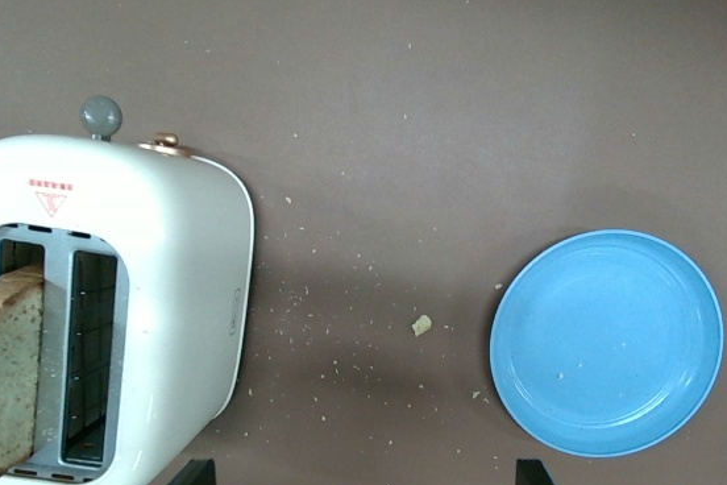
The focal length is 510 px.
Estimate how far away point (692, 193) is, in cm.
43.8
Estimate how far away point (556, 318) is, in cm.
44.6
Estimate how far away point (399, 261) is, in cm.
44.6
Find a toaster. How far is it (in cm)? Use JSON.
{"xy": [138, 232], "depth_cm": 28.0}
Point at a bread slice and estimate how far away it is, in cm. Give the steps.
Pixel: (7, 303)
Edges: (8, 273), (8, 468)
Size in the image = 468 − 273 = 195 px
True size ≈ 10.8 cm
Depth = focal length × true size ÷ size in the image = 510 × 10.8 ÷ 195 = 28.2 cm
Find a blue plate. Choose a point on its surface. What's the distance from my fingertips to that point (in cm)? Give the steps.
Where the fingertips would meet: pixel (367, 470), depth ≈ 16.4 cm
Blue plate: pixel (607, 344), depth ≈ 45.0 cm
Forward = object depth − fingertip depth = 45.0 − 16.4 = 28.6 cm
Right of the fingertips ≈ 19.4 cm
Down from the fingertips ≈ -0.3 cm
Distance = √(forward² + right² + down²) = √(28.6² + 19.4² + (-0.3)²) = 34.6 cm
